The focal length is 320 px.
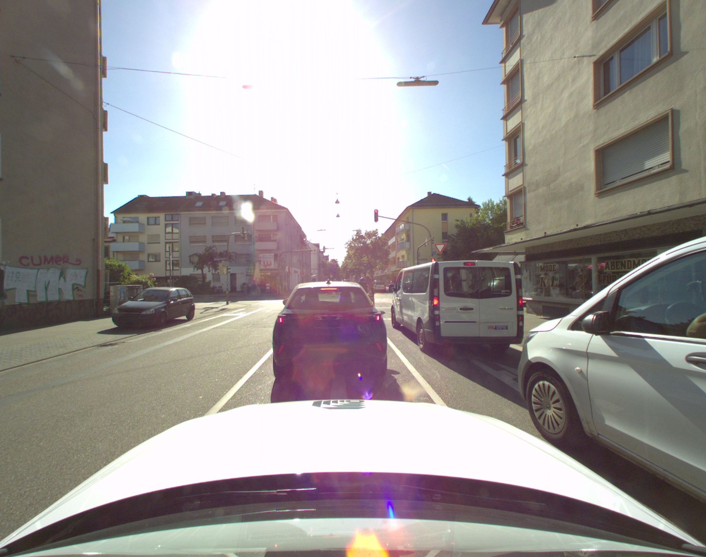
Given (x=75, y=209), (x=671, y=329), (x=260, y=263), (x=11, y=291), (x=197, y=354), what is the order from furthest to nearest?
(x=260, y=263)
(x=75, y=209)
(x=11, y=291)
(x=197, y=354)
(x=671, y=329)

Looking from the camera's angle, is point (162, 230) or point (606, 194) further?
point (162, 230)

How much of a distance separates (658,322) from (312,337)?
3.52 meters

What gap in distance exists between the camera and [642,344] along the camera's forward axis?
2266 mm

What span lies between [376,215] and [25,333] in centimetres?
1864

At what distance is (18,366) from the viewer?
598 cm

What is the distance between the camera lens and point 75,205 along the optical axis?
1262 cm

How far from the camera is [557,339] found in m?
3.08

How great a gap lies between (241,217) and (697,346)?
49.4 meters

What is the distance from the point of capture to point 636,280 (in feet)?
8.35

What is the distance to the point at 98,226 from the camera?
13772mm

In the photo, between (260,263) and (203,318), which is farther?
(260,263)

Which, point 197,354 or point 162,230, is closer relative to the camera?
point 197,354

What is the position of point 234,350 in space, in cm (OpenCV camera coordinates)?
(-276, 165, 719)

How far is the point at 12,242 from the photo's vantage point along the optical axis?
1004 centimetres

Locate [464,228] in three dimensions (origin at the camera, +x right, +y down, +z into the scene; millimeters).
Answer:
(14017, -6344, 41571)

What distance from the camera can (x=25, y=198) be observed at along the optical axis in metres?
10.5

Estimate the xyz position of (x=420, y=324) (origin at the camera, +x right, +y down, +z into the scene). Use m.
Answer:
(1.47, 0.99, 7.12)

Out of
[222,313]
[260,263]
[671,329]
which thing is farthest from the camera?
[260,263]

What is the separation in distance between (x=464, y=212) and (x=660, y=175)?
134 ft

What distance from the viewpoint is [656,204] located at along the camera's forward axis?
8.67 m

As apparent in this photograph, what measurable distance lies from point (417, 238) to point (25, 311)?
43.1 meters

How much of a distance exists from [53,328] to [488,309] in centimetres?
1390
